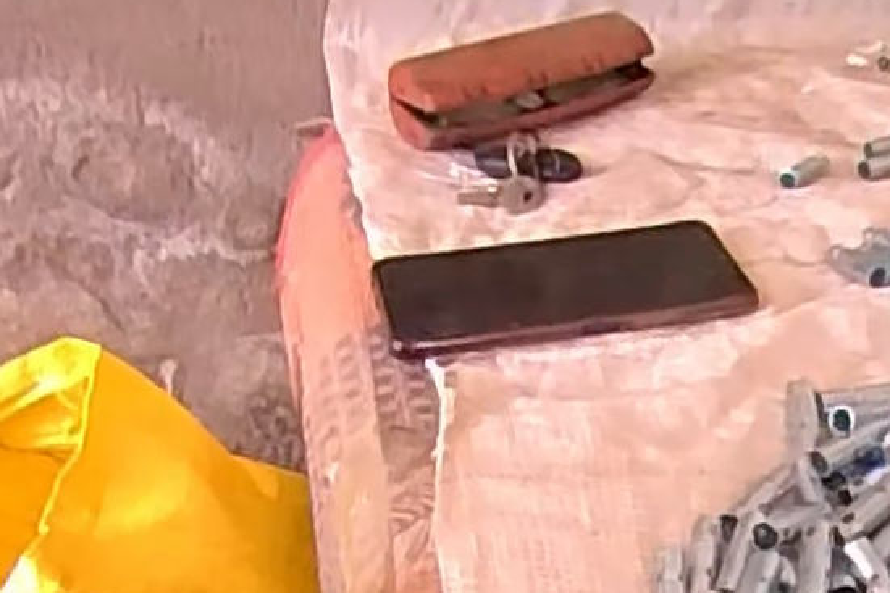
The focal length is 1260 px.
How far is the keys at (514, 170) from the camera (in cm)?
67.1
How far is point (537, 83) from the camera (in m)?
0.709
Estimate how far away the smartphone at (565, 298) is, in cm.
58.8
